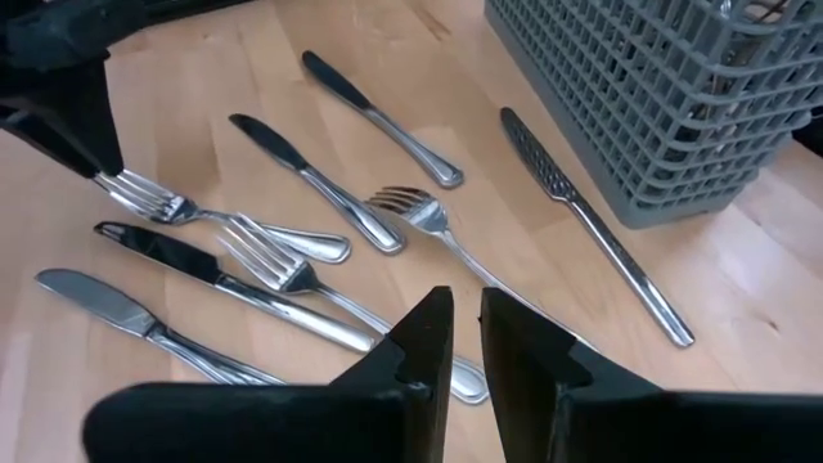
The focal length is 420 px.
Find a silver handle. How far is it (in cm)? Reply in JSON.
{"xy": [470, 390], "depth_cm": 22.1}
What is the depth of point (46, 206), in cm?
31.9
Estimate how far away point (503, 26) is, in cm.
40.6
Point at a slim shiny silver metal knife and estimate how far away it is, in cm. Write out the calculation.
Pixel: (553, 180)
Edge pixels: (500, 115), (687, 346)
Size in the image = √((687 - 500)² + (346 - 115)²) = 297 px
True size ≈ 21.3 cm
Distance = focal length × true size / size in the image = 420 × 21.3 / 297 = 30.1 cm
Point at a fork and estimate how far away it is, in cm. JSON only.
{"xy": [275, 264], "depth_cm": 27.5}
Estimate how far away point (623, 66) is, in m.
0.234
